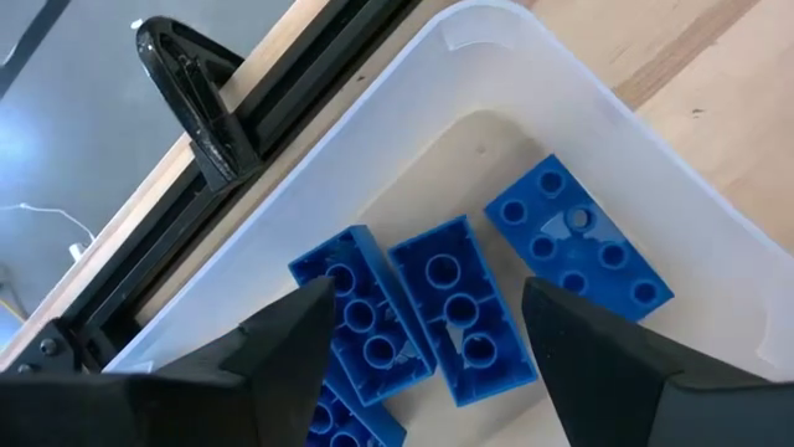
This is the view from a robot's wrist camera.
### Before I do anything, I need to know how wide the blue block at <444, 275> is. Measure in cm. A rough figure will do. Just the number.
3

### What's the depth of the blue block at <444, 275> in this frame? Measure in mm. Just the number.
154

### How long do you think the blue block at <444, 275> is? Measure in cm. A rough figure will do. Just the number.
6

